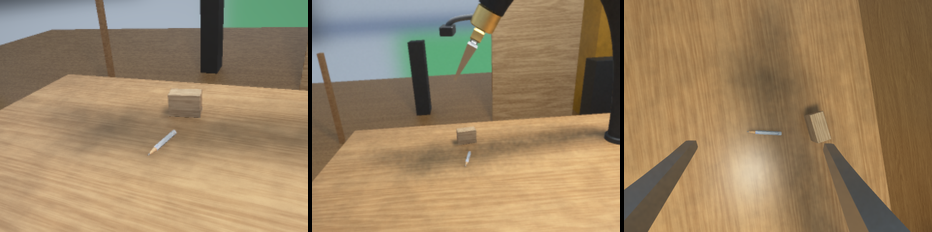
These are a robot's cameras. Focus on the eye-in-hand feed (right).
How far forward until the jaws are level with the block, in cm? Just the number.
21
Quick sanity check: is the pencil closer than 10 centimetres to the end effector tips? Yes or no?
No
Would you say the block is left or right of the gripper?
right
